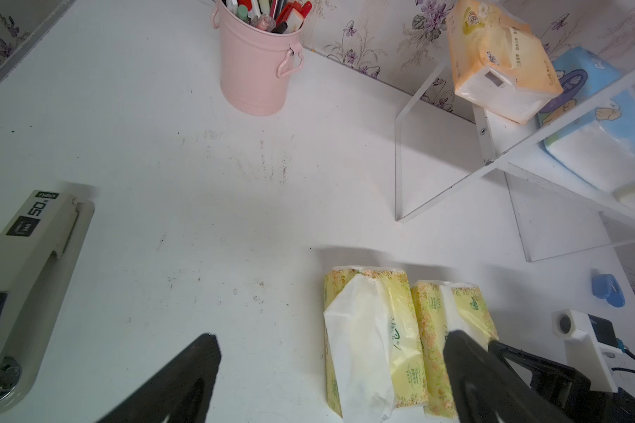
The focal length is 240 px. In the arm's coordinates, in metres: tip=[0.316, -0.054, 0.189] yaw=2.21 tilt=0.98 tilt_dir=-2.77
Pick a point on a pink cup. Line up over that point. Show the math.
Pink cup: at (259, 53)
Going straight down, the gripper lands at: (270, 337)
Gap right in the picture ~ -0.056 m
Gap up in the picture ~ 0.265 m
Picture right, in the arm's axes = (cos(yaw), sin(yaw)) = (cos(2.21), sin(2.21)) = (-0.597, 0.803)
Picture up, in the arm's axes = (-sin(yaw), cos(yaw)) = (-0.803, -0.597)
Move = gap right * picture right + gap up * picture up = -0.056 * (-0.597, 0.803) + 0.265 * (-0.803, -0.597) = (-0.179, -0.203) m
Goal = tip + move = (0.316, -0.054) + (-0.179, -0.203) = (0.137, -0.257) m
Distance to move = sqrt((-0.179)**2 + (-0.203)**2) = 0.271 m
Lined up before the move (within 0.02 m)? 0.271 >= 0.02, so no
